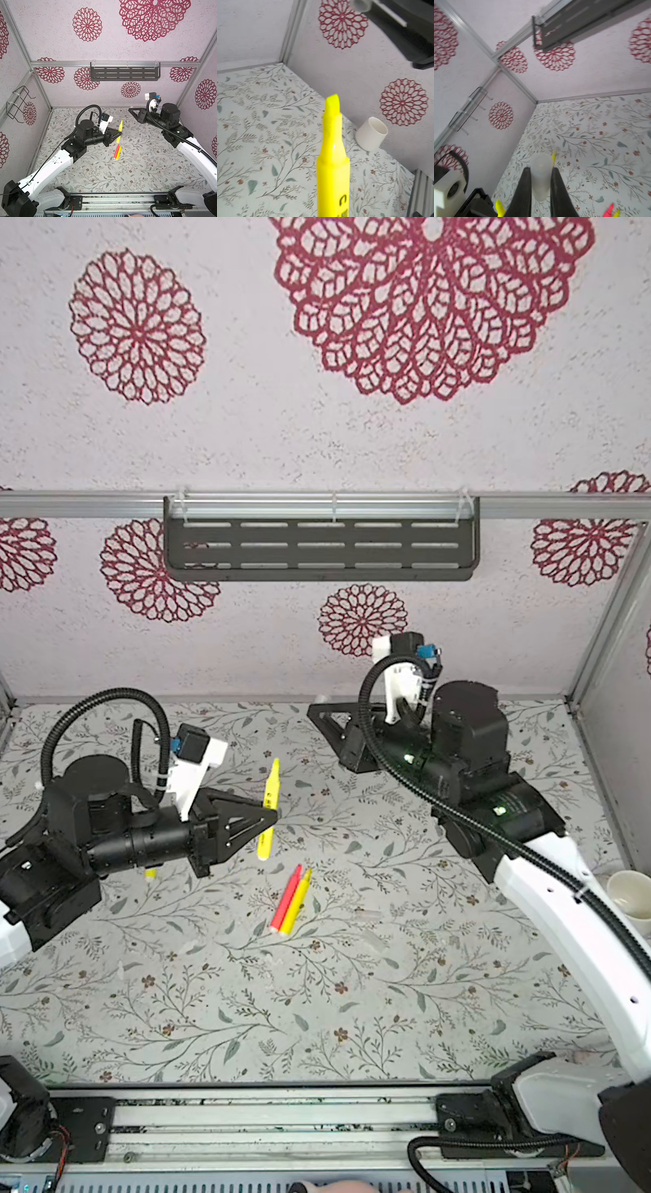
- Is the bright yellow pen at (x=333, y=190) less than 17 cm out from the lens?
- yes
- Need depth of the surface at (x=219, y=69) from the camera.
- The distance between the lens and the surface at (x=219, y=69) is 63.9 cm.
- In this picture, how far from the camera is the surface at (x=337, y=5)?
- The surface at (x=337, y=5) appears at a camera distance of 69.9 cm.
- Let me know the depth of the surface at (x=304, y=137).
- The surface at (x=304, y=137) sits 55.8 cm from the camera.
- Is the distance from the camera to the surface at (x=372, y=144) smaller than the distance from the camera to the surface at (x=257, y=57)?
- yes
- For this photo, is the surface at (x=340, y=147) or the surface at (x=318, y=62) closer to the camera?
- Looking at the surface at (x=340, y=147) and the surface at (x=318, y=62), the camera sits closer to the surface at (x=340, y=147).
